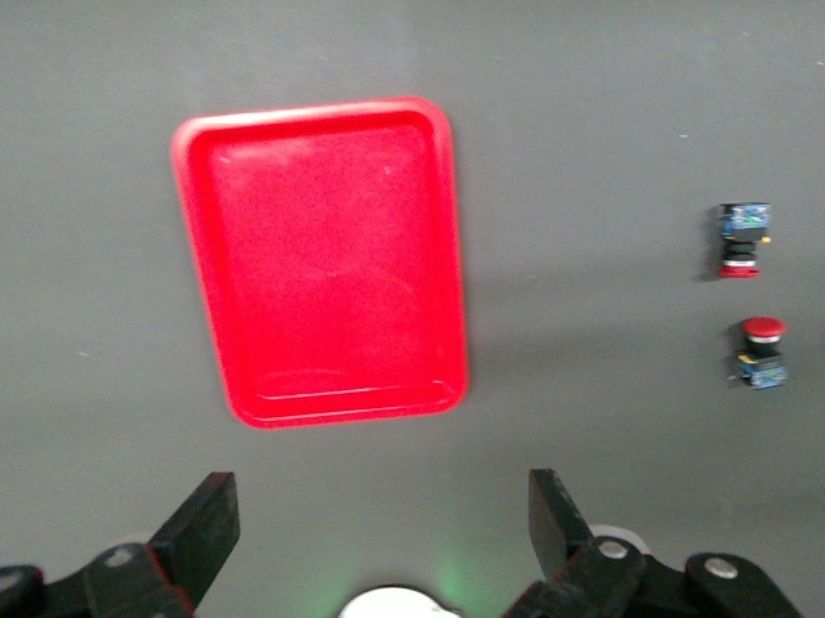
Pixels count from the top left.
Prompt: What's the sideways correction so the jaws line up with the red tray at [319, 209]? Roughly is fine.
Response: left by 0.09 meters

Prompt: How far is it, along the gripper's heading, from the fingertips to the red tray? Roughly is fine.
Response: 0.37 meters

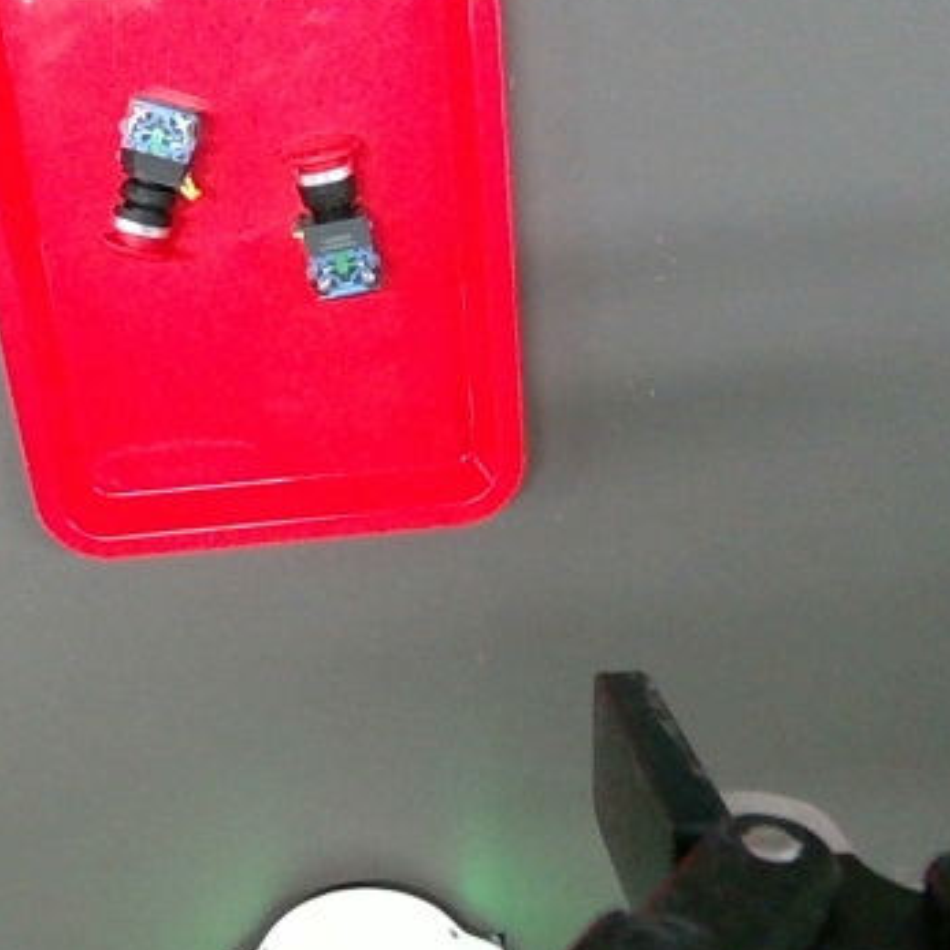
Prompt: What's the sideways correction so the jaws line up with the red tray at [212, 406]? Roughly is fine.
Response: left by 0.07 meters

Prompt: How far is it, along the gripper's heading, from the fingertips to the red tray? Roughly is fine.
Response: 0.42 meters

